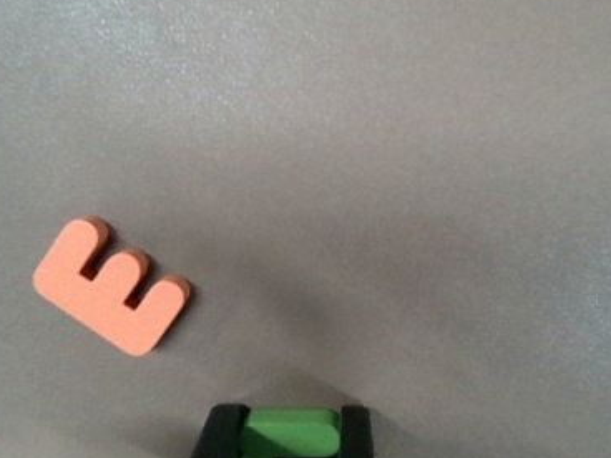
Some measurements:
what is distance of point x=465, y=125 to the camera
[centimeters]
14.6 cm
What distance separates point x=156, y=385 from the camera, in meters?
0.158 m
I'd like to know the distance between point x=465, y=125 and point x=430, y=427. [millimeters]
74 mm
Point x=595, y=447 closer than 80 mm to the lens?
No
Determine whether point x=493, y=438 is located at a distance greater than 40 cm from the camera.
No
